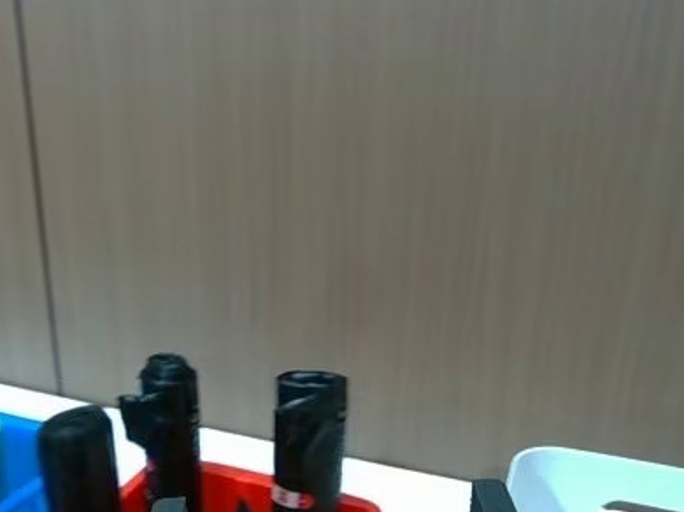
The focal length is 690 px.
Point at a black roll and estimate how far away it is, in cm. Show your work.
Position in the image: (311, 407)
Edge pixels: (272, 495), (337, 498)
Size in the image = sqrt((337 - 272)**2 + (498 - 495)**2) = 65 px
True size ~ 4.0 cm
Depth = focal length * true size / size in the image = 690 * 4.0 / 65 = 42.5 cm
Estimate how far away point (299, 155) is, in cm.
58.2
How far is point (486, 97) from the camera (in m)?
0.517
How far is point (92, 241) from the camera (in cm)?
68.1
